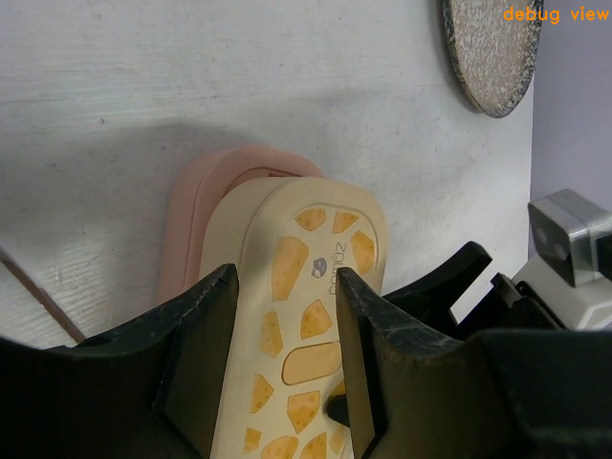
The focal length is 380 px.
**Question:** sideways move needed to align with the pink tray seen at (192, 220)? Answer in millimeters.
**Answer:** left 51 mm

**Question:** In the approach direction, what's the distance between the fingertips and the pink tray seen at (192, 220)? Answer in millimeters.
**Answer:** 49 mm

